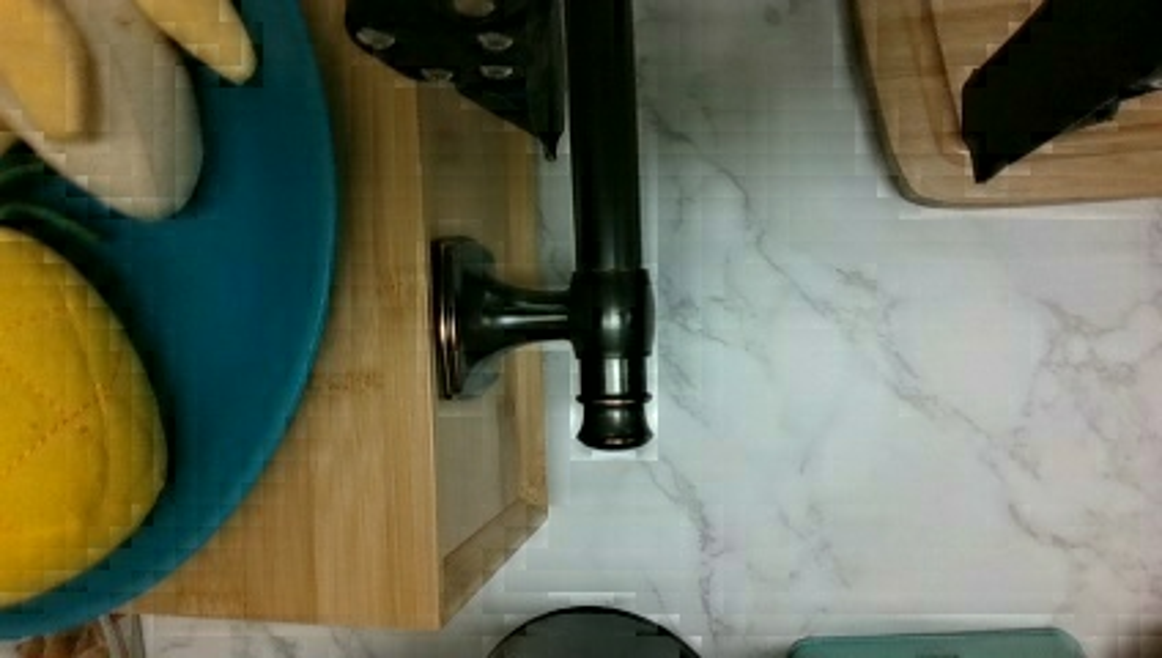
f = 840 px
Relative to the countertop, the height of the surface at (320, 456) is 12.9 cm.
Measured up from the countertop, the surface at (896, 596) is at 0.0 cm.
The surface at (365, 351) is 13.0 cm above the countertop.
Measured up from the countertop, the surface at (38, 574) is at 18.3 cm.
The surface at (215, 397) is 14.1 cm above the countertop.
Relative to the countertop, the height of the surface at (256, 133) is 14.3 cm.
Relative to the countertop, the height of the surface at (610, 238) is 9.0 cm.
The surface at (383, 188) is 13.1 cm above the countertop.
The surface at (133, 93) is 16.4 cm above the countertop.
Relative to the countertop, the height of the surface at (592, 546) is 0.0 cm.
